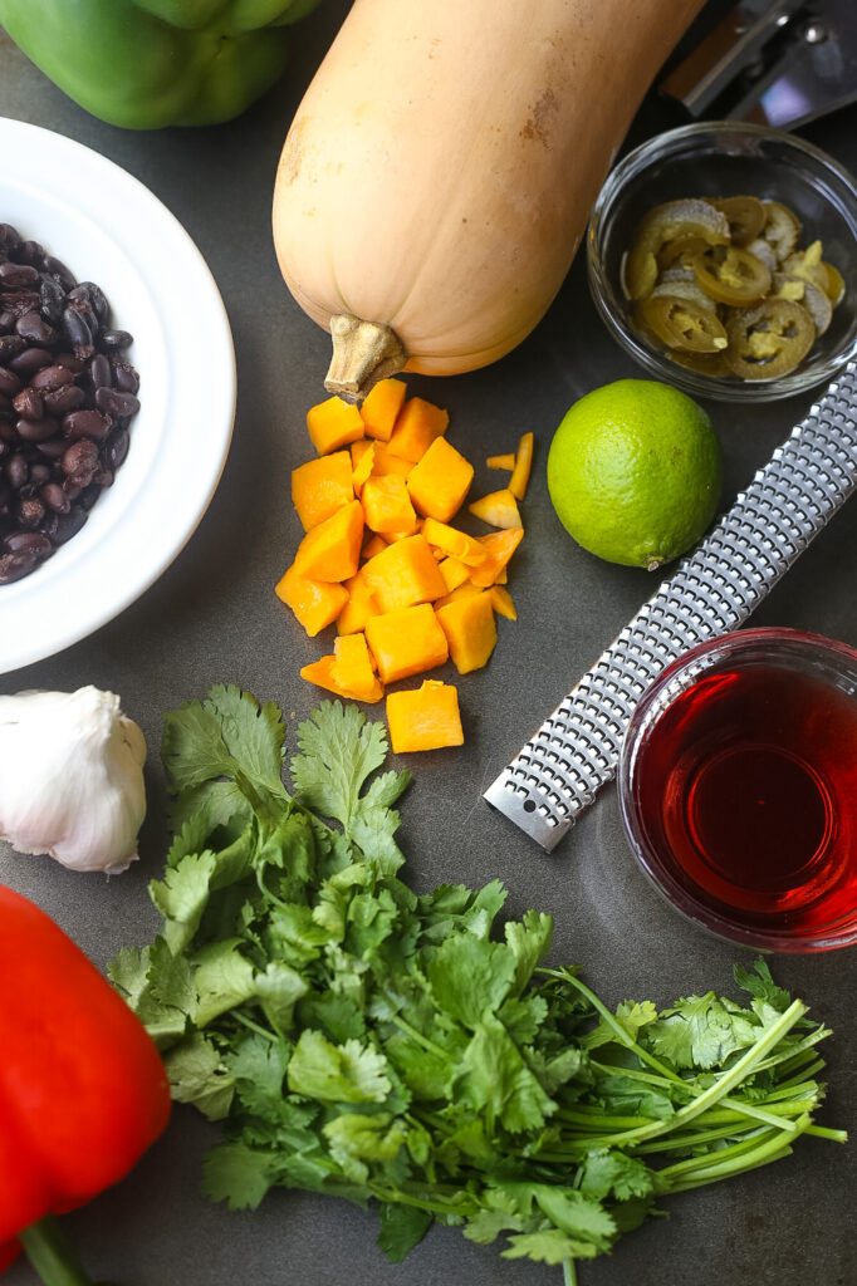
**Question:** Give an estimate of the overall length of the orange squash cube pile at (400, 558).
**Answer:** It's about 0.125 m long.

**Question:** Could you tell me whether the orange squash cube pile at (400, 558) would fit into a gap 0.06 m wide? (yes/no)
**Answer:** no

**Question:** I need the width of the diced butternut squash cube at (469, 631).
**Answer:** The diced butternut squash cube at (469, 631): about 0.018 m.

**Question:** Does the green lime at (635, 472) measure wider than 0.1 m across? (yes/no)
**Answer:** no

**Question:** Can you estimate how long the diced butternut squash cube at (469, 631) is?
**Answer:** I make the diced butternut squash cube at (469, 631) about 0.026 m.

**Question:** Grasp planning: width of the grater perforated surface at (685, 617)?
**Answer:** It's about 0.024 m across.

